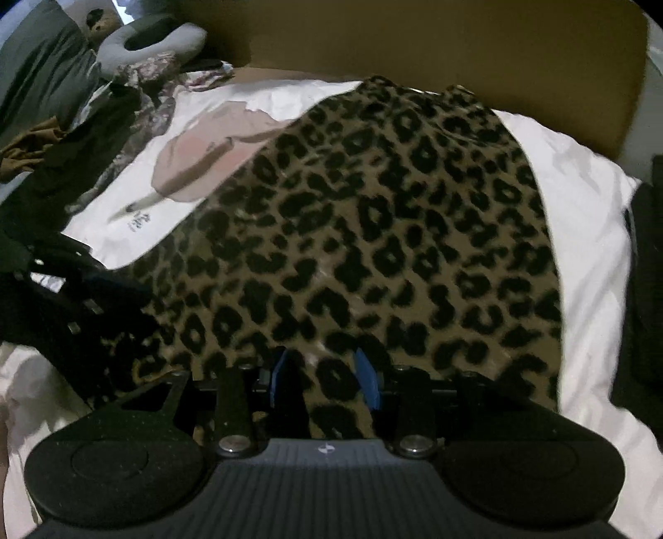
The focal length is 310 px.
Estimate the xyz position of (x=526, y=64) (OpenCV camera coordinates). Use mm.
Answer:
(223, -243, 229)

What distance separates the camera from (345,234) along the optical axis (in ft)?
0.656

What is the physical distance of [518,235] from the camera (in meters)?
0.173

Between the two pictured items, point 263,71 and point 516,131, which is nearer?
point 516,131

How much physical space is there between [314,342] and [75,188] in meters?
0.436

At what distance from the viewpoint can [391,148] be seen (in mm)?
211

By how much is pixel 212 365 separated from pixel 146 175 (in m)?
0.296

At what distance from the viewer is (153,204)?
287 mm

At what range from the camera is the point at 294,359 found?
0.162m

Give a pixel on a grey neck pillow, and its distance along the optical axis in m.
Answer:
[153, 42], 0.475 m

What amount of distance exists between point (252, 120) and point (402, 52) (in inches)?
9.38

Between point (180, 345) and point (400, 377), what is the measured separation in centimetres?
14.8

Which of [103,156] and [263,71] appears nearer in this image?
[103,156]

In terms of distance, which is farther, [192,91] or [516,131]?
[192,91]

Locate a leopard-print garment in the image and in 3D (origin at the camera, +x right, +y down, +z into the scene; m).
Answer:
(365, 249), at (0.023, -0.019, 0.192)

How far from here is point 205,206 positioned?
23.9cm

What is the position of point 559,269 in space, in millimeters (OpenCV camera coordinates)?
(160, -7, 171)

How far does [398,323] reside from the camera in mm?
163

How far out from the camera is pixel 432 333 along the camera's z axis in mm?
157

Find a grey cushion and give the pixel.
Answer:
(37, 71)
